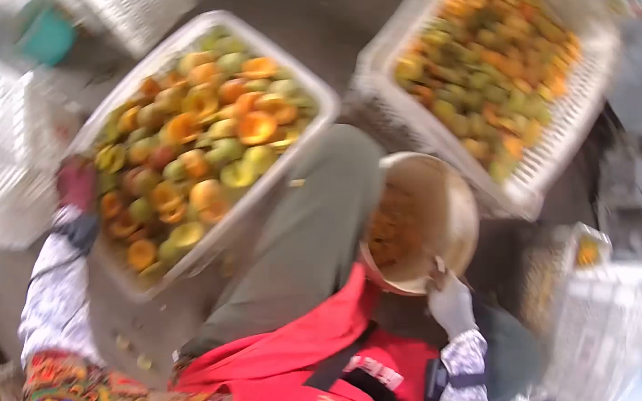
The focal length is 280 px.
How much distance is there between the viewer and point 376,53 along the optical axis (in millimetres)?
492

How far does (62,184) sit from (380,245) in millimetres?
738

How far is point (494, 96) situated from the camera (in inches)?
17.15

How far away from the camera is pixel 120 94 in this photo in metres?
0.433

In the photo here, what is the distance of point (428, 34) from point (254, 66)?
33.8 cm

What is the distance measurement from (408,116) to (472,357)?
1.401ft

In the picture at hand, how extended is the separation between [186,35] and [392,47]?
41.5 cm

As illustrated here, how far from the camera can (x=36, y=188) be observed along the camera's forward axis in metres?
0.415

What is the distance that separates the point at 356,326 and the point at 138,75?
24.06 inches

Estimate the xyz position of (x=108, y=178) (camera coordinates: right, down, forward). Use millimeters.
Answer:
(-393, -43, 415)

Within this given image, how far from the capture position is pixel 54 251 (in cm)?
24.4

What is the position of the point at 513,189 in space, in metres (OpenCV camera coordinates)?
(0.375, -0.022, 0.449)

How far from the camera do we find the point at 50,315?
0.576 ft

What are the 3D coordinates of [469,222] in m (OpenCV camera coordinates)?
(0.302, 0.043, 0.509)

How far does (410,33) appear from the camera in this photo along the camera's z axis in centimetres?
44.7

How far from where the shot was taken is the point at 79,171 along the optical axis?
1.195 ft

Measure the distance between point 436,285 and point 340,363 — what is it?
219mm

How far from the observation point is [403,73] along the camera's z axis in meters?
0.466
